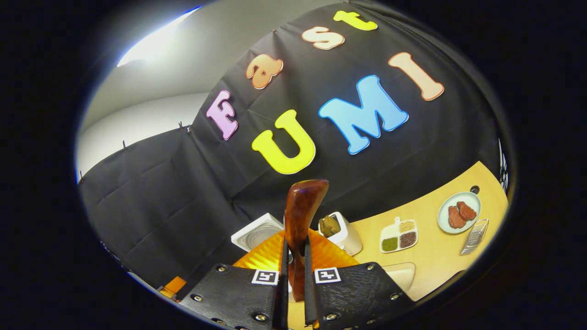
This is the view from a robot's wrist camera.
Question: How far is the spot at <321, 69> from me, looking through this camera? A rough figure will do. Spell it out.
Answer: fifty-two centimetres

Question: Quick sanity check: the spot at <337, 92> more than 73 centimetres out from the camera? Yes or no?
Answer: no

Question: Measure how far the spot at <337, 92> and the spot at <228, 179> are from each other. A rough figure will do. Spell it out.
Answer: eighty-nine centimetres

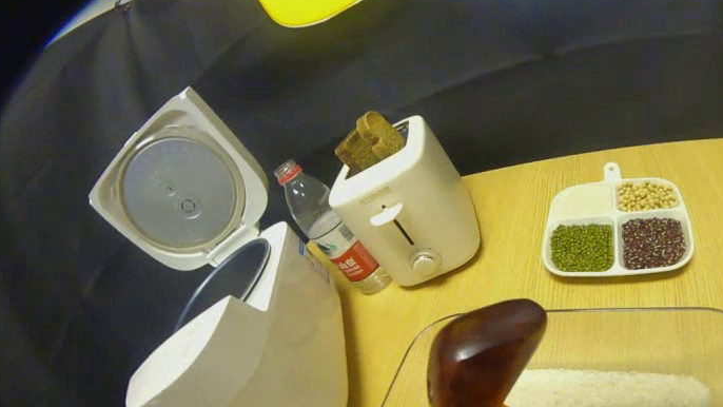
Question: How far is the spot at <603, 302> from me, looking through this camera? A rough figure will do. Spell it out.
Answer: twenty-three centimetres

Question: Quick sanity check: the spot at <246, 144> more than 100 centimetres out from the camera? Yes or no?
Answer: no

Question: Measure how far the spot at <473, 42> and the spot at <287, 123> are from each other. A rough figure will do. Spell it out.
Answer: forty-two centimetres

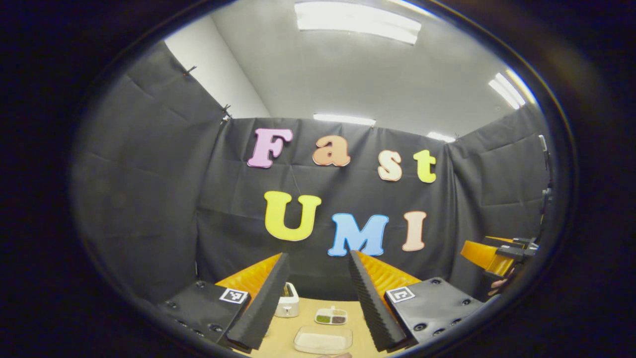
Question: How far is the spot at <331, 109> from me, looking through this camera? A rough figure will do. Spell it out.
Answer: two hundred seventy-five centimetres

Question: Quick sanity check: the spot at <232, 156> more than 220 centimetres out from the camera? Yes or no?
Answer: no

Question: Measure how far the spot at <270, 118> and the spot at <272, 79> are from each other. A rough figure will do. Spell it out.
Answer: one hundred seventy centimetres

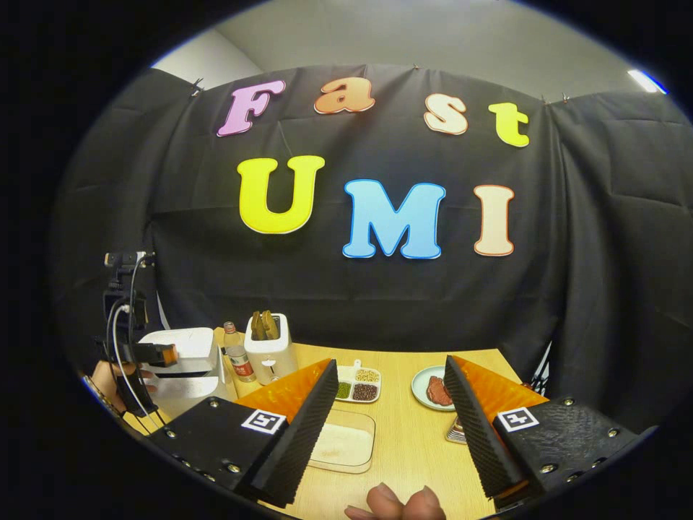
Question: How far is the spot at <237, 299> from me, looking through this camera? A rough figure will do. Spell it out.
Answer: eighty-two centimetres

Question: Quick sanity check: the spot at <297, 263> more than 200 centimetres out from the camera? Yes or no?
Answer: no

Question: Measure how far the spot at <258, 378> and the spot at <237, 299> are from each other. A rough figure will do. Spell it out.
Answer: forty centimetres

